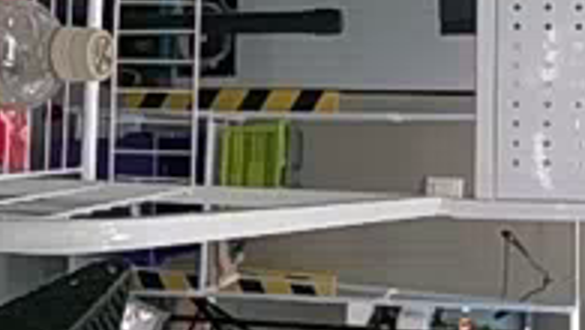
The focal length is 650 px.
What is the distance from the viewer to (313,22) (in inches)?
69.26

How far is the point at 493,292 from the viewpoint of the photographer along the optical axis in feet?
6.795

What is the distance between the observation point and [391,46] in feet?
7.249

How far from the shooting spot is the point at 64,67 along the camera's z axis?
37.5 cm

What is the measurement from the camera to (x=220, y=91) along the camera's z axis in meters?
2.334

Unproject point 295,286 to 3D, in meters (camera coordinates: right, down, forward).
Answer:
(0.020, 0.406, 2.274)

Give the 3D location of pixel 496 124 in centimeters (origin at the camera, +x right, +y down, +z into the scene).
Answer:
(16.7, -3.3, 51.5)

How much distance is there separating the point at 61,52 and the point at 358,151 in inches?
74.89

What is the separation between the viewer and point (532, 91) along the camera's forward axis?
50.7 cm

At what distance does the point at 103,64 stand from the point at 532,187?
0.334m

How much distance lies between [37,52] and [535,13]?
0.365 metres

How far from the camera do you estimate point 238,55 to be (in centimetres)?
237.7

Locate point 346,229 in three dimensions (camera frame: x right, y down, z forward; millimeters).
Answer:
(191, 216, 2245)

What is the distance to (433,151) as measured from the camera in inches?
84.81

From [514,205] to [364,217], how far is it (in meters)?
0.136

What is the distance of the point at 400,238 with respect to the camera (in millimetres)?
2179

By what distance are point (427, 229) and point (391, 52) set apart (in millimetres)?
614

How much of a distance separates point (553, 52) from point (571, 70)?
0.021 m
